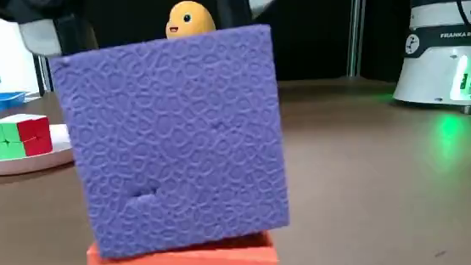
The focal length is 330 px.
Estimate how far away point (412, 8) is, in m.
0.632
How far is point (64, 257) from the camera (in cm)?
21.8
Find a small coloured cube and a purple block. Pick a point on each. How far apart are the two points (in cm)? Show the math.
Small coloured cube: at (20, 135), depth ≈ 39.7 cm
Purple block: at (173, 120), depth ≈ 8.5 cm
Difference in the image plane ≈ 22.1 cm
Depth difference = 39.7 − 8.5 = 31.2 cm
Straight-line distance = √(difference in the image plane² + depth difference²) = √(22.1² + 31.2²) = 38.2 cm
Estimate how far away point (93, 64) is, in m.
0.080
